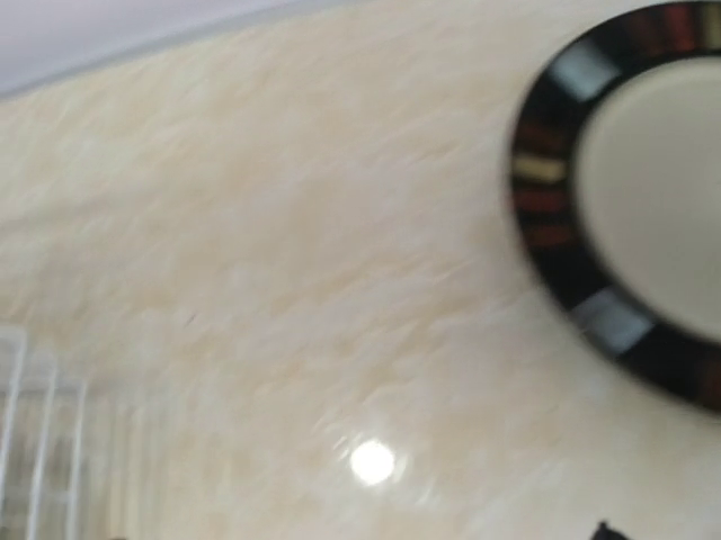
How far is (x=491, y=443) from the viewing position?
0.24m

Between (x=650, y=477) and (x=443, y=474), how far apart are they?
0.287 ft

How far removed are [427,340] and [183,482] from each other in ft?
0.46

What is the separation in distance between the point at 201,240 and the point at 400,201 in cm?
11.7

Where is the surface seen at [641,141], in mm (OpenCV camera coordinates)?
(147, -66, 272)

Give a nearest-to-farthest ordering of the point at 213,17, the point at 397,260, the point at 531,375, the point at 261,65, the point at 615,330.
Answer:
1. the point at 615,330
2. the point at 531,375
3. the point at 397,260
4. the point at 261,65
5. the point at 213,17

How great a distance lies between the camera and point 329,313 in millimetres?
285

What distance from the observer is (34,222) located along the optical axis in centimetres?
37.8

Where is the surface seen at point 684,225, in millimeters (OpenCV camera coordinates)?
(157, -21, 251)

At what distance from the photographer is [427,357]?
0.858 ft

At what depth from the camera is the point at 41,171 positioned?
1.312 ft

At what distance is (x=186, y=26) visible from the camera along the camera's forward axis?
1.422ft

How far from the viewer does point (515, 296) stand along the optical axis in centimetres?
26.1

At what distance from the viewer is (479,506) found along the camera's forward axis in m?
0.23

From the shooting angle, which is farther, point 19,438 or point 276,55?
point 276,55

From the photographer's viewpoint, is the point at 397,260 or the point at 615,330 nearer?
the point at 615,330

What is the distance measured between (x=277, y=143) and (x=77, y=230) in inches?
5.87

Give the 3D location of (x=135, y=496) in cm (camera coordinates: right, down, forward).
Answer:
(-11.2, 11.6, 27.3)

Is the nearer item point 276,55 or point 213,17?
point 276,55

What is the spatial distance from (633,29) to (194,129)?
0.27 meters

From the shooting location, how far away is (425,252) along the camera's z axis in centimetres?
28.4

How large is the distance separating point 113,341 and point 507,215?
8.99 inches

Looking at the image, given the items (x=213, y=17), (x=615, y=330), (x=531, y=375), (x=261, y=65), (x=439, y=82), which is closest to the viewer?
(x=615, y=330)
